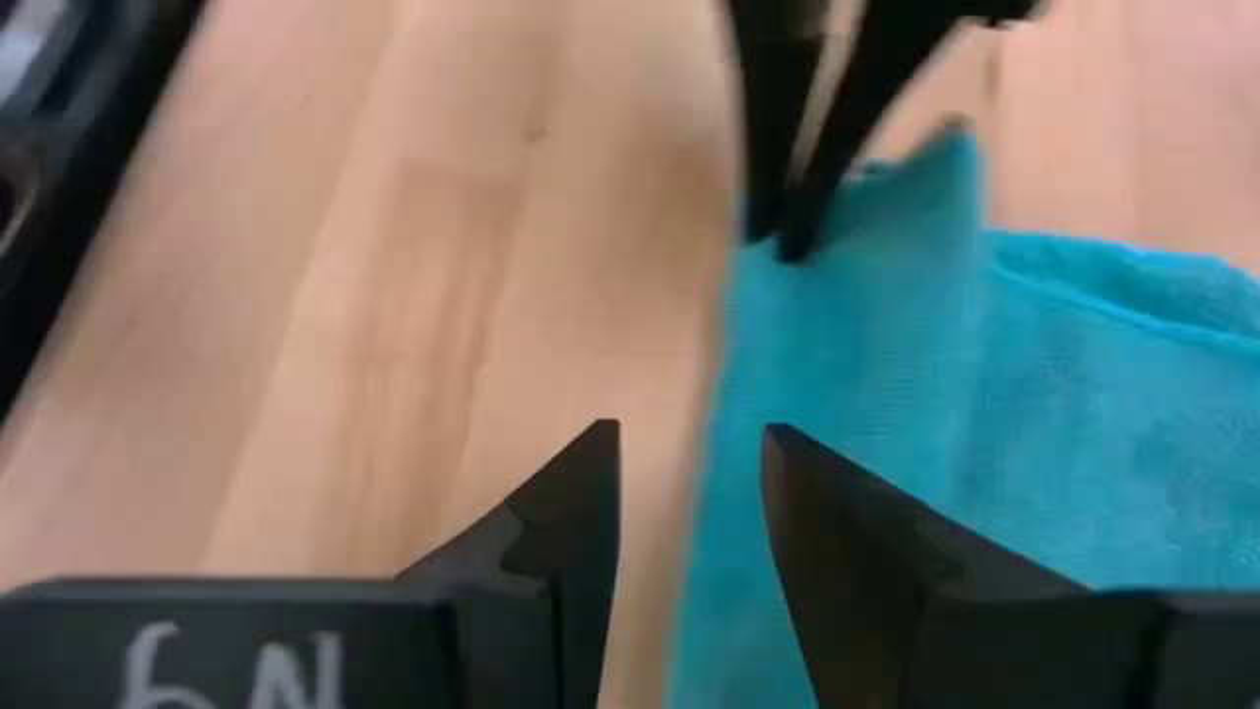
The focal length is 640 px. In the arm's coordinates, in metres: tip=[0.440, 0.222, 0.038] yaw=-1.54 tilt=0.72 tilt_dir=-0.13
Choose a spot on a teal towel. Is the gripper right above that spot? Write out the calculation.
Teal towel: at (1020, 367)
Spot straight below the gripper: (645, 498)
Offset right in the image ~ 0.100 m
Offset up in the image ~ 0.035 m
Image right, in the arm's axes = (cos(yaw), sin(yaw)) = (cos(-1.54), sin(-1.54)) = (0.031, -1.000)
Image up, in the arm's axes = (-sin(yaw), cos(yaw)) = (1.000, 0.031)
Move = offset right * image right + offset up * image up = 0.100 * (0.031, -1.000) + 0.035 * (1.000, 0.031) = (0.038, -0.099) m
New position = tip + move = (0.440, 0.222) + (0.038, -0.099) = (0.478, 0.123) m
Distance to move = sqrt(0.038**2 + (-0.099)**2) = 0.106 m
Lined up (within 0.02 m)? 0.106 >= 0.02, so no
